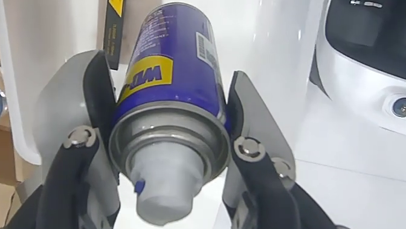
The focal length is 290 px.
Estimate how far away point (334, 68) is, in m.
0.705
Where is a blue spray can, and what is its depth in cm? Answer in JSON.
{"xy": [175, 58], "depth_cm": 12.2}
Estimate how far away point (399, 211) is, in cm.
109.8
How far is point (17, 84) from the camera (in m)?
0.213
